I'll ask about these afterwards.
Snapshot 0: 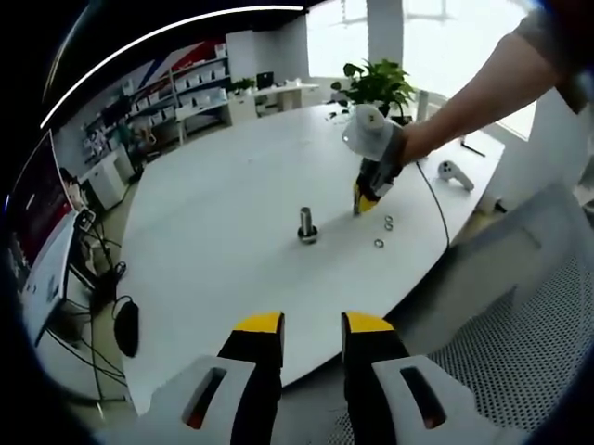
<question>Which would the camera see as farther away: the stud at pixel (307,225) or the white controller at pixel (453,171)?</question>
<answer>The white controller.</answer>
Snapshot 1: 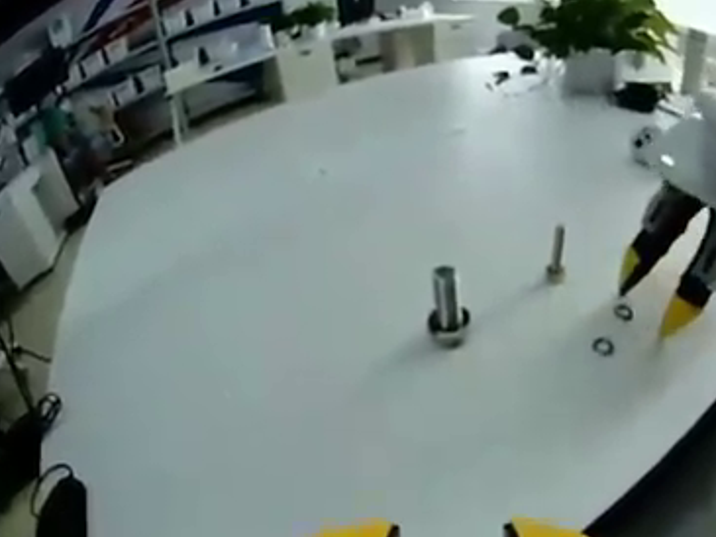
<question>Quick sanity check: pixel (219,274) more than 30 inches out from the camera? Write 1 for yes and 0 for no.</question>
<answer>0</answer>
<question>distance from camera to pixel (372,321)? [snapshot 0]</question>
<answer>About 4 inches.</answer>
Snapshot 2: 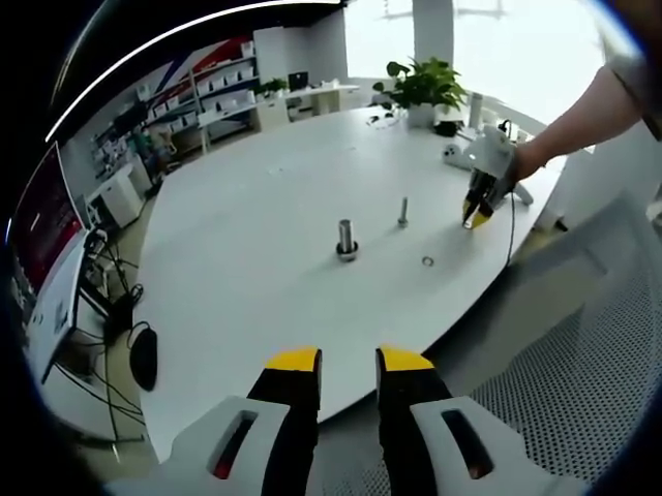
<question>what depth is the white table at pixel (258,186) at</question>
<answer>About 22 inches.</answer>
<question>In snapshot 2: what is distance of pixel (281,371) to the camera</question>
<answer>About 3 inches.</answer>
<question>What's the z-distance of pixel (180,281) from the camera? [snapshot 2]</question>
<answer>About 13 inches.</answer>
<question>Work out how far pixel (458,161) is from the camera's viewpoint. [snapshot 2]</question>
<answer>About 22 inches.</answer>
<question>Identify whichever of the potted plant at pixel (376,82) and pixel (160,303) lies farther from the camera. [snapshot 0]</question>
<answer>The potted plant at pixel (376,82).</answer>
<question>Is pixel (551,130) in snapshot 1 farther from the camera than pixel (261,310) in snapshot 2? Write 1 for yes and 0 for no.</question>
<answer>1</answer>
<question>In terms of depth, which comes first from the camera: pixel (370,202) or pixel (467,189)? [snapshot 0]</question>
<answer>Pixel (370,202).</answer>
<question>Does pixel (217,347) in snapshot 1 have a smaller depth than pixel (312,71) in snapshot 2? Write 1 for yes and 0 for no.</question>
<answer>1</answer>
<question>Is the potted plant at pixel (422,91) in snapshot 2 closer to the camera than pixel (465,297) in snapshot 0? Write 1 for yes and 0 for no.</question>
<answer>0</answer>
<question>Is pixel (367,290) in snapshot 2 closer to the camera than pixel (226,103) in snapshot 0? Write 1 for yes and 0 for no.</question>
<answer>1</answer>
